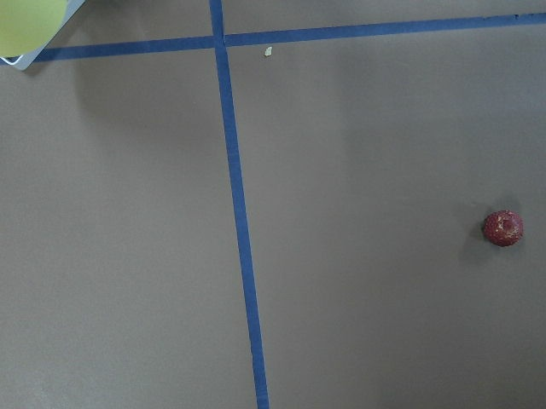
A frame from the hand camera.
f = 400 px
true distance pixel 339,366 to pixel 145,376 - 16.3 cm
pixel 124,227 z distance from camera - 32.1 cm
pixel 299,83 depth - 33.3 cm
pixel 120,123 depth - 31.8 cm
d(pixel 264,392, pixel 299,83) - 26.2 cm
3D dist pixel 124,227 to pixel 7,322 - 11.8 cm
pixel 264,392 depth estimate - 33.6 cm
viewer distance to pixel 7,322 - 31.3 cm
